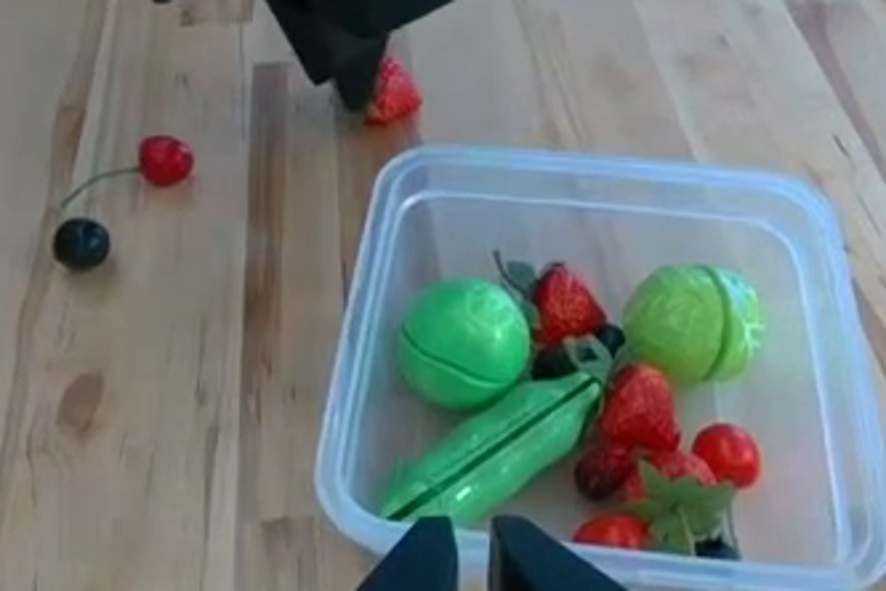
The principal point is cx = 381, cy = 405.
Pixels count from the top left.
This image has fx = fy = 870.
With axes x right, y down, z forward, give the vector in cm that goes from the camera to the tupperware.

(10.4, -8.9, 39.8)

